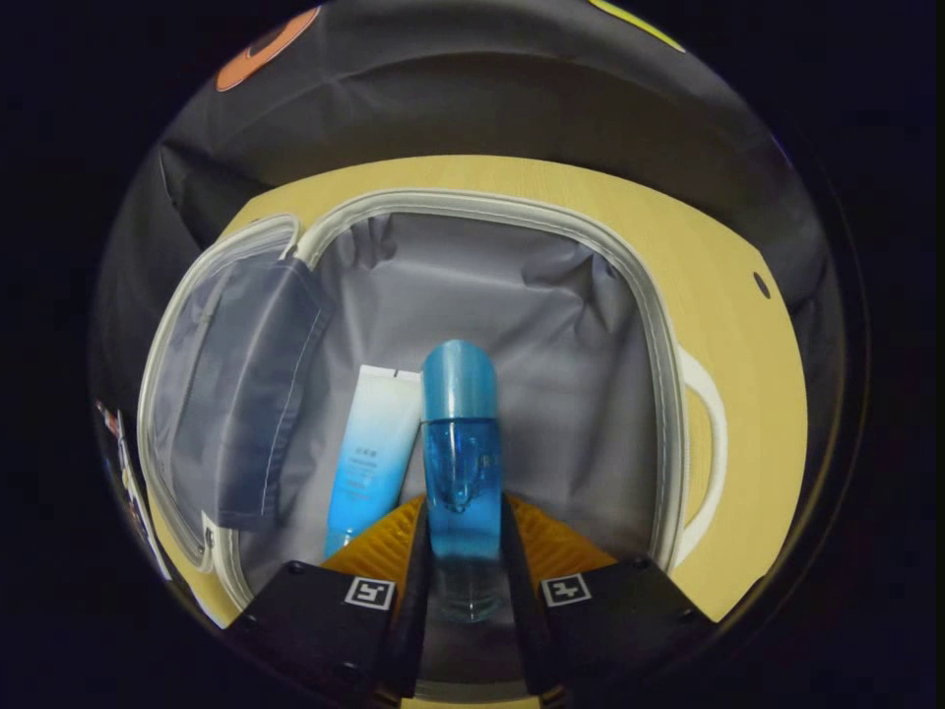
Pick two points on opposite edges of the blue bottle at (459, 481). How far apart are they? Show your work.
True size: about 3.0 cm
Endpoints: (426, 484), (501, 478)
Size in pixels = sqrt((501 - 426)^2 + (484 - 478)^2) = 75 px
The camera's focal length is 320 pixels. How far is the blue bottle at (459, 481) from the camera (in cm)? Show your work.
Depth = focal length * true size / size in pixels = 320 * 3.0 / 75 = 12.8 cm
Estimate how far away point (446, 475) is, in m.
0.122
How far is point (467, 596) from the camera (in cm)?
11.6
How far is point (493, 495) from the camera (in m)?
0.124
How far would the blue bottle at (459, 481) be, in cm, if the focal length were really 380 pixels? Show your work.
Depth = focal length * true size / size in pixels = 380 * 3.0 / 75 = 15.2 cm
